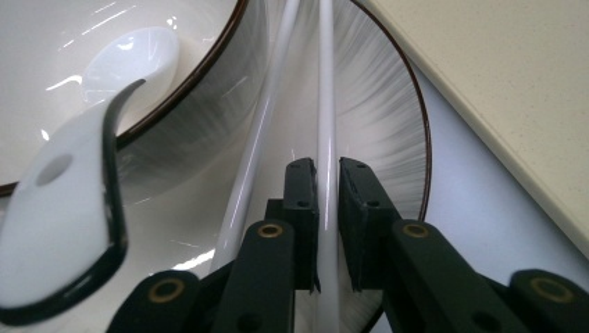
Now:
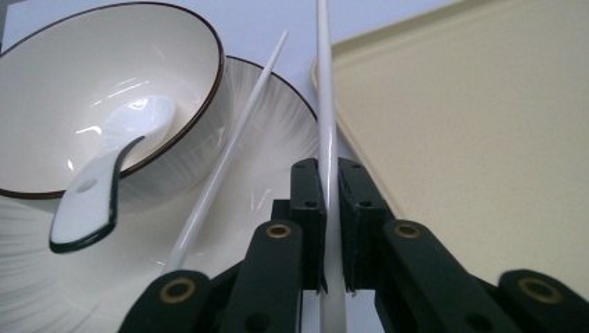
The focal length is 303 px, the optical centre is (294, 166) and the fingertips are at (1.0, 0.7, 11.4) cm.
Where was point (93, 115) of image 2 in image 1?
[67, 62]
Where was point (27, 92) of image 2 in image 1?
out of view
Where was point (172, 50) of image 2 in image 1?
out of view
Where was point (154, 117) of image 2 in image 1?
[152, 56]
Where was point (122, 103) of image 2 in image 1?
[105, 41]
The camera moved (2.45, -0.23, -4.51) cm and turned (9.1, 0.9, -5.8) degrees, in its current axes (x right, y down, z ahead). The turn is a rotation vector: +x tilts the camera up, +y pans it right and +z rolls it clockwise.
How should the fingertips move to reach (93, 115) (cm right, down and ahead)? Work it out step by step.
Same point in image 1: (67, 62)
Lens distortion: small
Without the rotation = (67, 62) rotated by (-9.1, -0.9, 5.8) degrees = (79, 91)
Shift in y = 91 - 115 = -24 px
Pixels from centre = 91 - 166 = -75 px
Depth = (focal length × move down - pixels from centre × move ahead) / shift = (303 × (-0.23) - (-75) × (-4.51)) / (-24) = (-69.69 - 338.25) / (-24) = -407.94 / (-24) = 17.0 cm
Right of the camera = (x - centre x) × depth / focal length = (93 - 294) × 17.0 / 303 = -11.3 cm
Down from the camera = (y - centre y) × depth / focal length = (115 - 166) × 17.0 / 303 = -2.9 cm
From the fingertips = (right, down, depth) - fingertips = (-11.3, -2.9, 17.0) - (1.0, 0.7, 11.4) = (-12.3, -3.6, 5.6) cm
Between the fingers? no
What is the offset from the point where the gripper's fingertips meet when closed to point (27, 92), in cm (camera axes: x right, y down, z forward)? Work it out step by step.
Same point in image 1: out of view, so can't triangulate
Depth ≈ 14.6 cm
Right of the camera ≈ -13.1 cm
Down from the camera ≈ -3.6 cm
From the fingertips = (right, down, depth) - fingertips = (-13.1, -3.6, 14.6) - (1.0, 0.7, 11.4) = (-14.1, -4.3, 3.2) cm
Between the fingers? no
